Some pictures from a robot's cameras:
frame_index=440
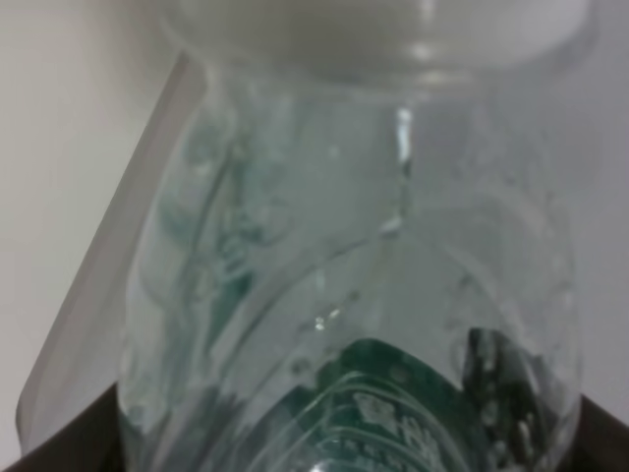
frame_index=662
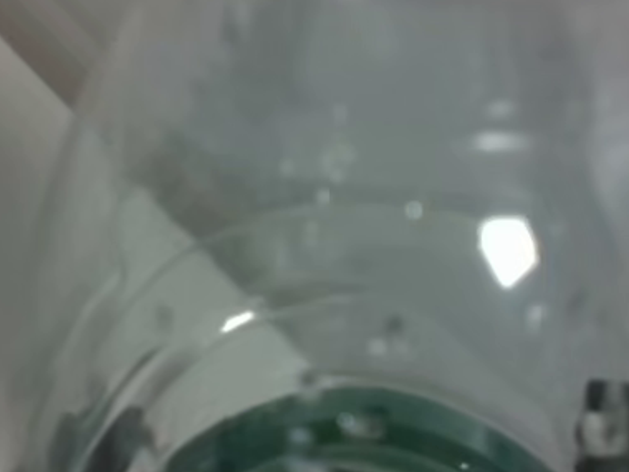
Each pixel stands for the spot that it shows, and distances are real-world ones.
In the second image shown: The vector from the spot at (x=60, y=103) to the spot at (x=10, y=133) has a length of 1.9 centimetres.
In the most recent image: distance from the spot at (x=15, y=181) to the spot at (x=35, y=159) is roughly 1.0 centimetres
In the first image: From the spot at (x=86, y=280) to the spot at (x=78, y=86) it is 8.6 centimetres.
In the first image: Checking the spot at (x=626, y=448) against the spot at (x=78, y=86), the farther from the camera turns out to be the spot at (x=78, y=86).
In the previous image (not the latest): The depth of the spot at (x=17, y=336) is 26.2 centimetres.
